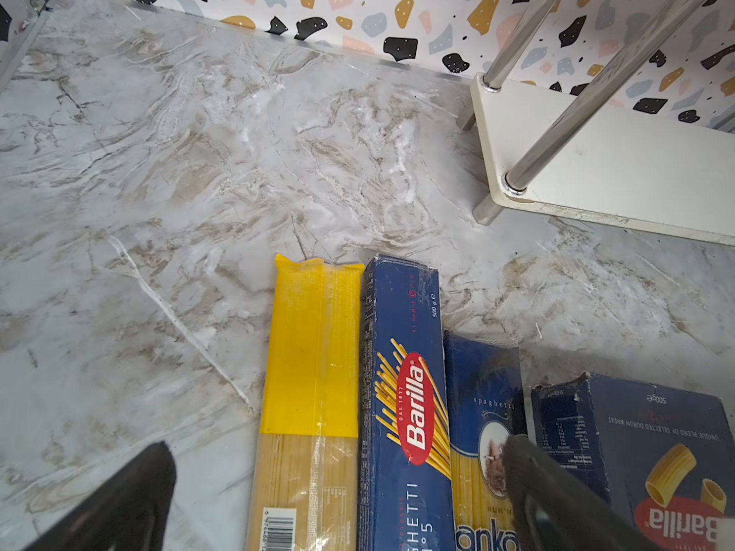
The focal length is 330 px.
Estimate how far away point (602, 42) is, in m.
0.530
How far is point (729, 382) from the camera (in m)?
0.404
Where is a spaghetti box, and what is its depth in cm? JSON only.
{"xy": [404, 515], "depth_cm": 24.3}
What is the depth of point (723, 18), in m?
0.500
